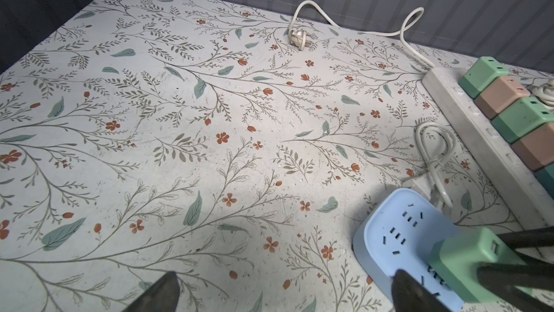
Along the approach axis only, how far from the fingertips to the white power strip seen at (537,212)? I need it in mm. Tell me briefly. -> 135 mm along the approach axis.
How much more must the gripper move forward for its fingers to be level with the green two-port charger cube seen at (472,250)? I need it in mm. Tell me briefly. -> Around 45 mm forward.
Fingertips to the block seen at (527,114): how far? I need it in mm. Tell me briefly. -> Around 383 mm to the block seen at (527,114).
The gripper needs to line up with the green two-port charger cube seen at (472,250); what side-to-side move does that take? I need it in mm. Reply in plain English. -> Roughly 133 mm right for the green two-port charger cube seen at (472,250).
Could you work out how far sideways the hand must move to line up with the white power strip seen at (537,212)? I need it in mm. Tell me briefly. -> From here, 300 mm right.
